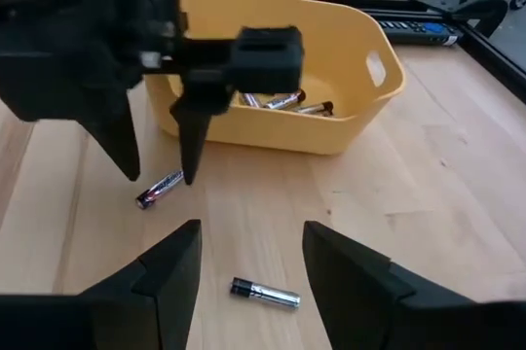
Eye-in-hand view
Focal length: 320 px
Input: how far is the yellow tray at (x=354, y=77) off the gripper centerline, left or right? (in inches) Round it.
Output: Looks like 4 inches right.
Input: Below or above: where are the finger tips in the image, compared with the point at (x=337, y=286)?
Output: In the image, the finger tips are above the point at (x=337, y=286).
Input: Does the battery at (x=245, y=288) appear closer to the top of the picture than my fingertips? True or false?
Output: False.
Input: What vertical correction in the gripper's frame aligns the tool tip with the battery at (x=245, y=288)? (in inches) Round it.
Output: It's 3 inches down in the gripper's frame.
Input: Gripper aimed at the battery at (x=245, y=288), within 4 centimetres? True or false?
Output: False
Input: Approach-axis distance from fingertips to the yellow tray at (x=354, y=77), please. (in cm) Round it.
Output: 21 centimetres forward.
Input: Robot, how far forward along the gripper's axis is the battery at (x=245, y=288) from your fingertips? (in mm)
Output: Approx. 63 millimetres.
